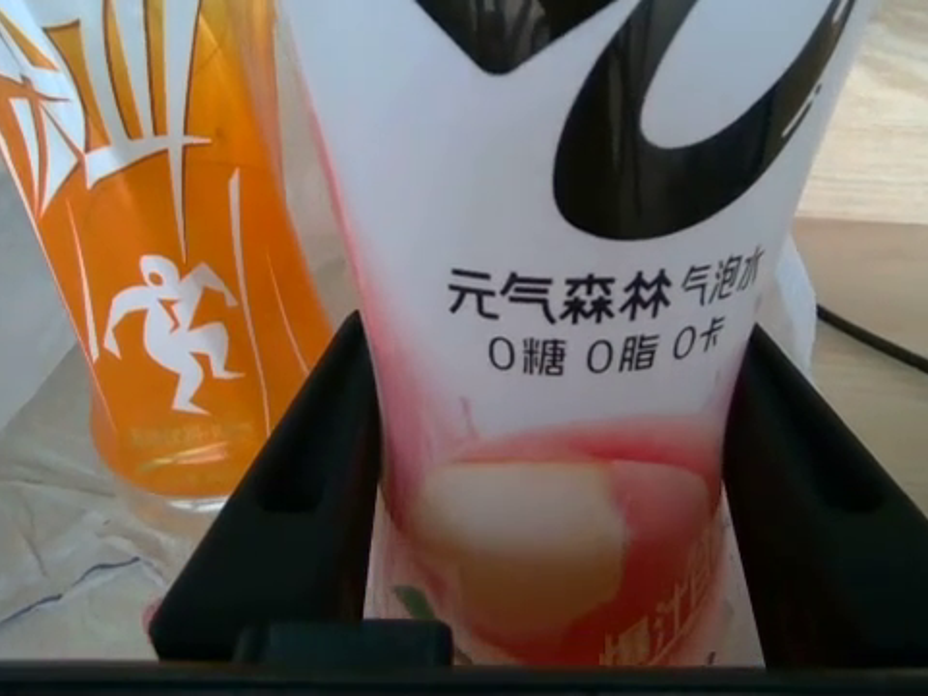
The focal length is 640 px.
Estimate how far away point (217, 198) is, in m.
0.135
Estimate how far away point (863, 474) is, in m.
0.082
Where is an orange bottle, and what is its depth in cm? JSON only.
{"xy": [105, 78], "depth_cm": 11.4}
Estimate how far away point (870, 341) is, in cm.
24.8
